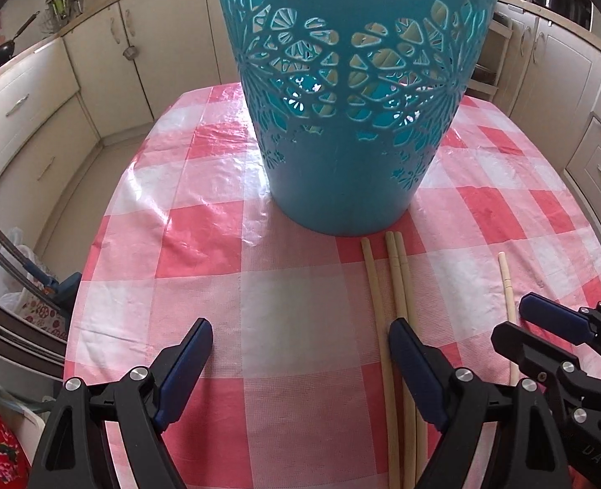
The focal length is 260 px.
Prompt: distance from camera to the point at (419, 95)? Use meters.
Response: 0.073 meters, roughly.

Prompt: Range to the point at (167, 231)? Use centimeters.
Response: Its depth is about 15.5 centimeters.

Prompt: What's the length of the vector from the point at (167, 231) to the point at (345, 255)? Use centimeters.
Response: Around 11.6 centimeters.

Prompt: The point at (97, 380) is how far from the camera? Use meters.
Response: The point at (97, 380) sits about 0.096 meters away.

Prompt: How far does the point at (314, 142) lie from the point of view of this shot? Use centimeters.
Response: Approximately 9.9 centimeters.

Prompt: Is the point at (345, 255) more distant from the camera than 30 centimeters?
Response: no

